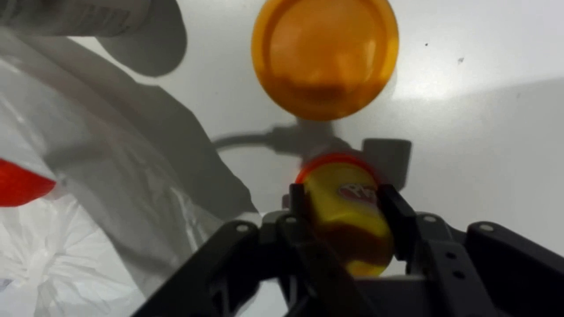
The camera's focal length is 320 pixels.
The Euclidean distance from the yellow Play-Doh tub at (343, 207) to the orange-lidded tub at (325, 57) measures 2.5 inches.
The range from the camera to the white plastic bag at (106, 167) is 4.6 inches.
Of the yellow Play-Doh tub at (343, 207) and the orange-lidded tub at (325, 57), the one farther from the camera is the yellow Play-Doh tub.
The camera depth at the point at (482, 127) is 6.9 inches.
